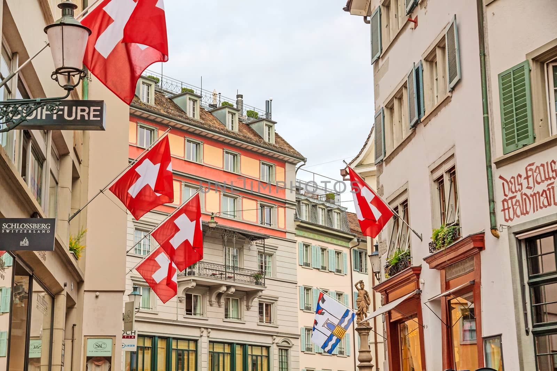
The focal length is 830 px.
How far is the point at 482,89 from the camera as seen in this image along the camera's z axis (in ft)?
50.7

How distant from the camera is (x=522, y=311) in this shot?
13.7 m

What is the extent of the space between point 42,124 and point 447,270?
9.97m

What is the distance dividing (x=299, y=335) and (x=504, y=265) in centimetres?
4446

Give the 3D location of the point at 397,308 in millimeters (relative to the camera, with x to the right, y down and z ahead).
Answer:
(3044, 3146, 21281)

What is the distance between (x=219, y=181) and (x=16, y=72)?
145ft

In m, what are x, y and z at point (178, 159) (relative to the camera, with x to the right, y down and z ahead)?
(-6.17, -1.60, 51.22)

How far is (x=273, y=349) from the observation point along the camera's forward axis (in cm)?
5575

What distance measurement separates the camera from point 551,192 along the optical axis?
1323 cm

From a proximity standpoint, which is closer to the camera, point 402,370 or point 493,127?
point 493,127

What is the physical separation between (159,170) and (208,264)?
111ft

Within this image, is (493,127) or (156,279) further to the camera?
(156,279)

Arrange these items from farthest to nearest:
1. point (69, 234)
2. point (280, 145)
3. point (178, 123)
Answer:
point (280, 145) > point (178, 123) > point (69, 234)

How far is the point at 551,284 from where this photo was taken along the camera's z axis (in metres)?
13.1

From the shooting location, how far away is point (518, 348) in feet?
44.8

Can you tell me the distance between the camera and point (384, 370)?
22734 millimetres

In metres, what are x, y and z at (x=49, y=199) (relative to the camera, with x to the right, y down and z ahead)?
(-4.97, 0.31, 18.06)

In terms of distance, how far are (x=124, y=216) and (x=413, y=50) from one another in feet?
29.6

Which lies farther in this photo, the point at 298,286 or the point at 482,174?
the point at 298,286

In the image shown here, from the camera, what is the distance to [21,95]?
13.9 meters

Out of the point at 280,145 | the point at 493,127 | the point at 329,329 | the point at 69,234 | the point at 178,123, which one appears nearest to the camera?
the point at 493,127

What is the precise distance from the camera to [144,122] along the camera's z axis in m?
49.7

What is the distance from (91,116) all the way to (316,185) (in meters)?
50.5
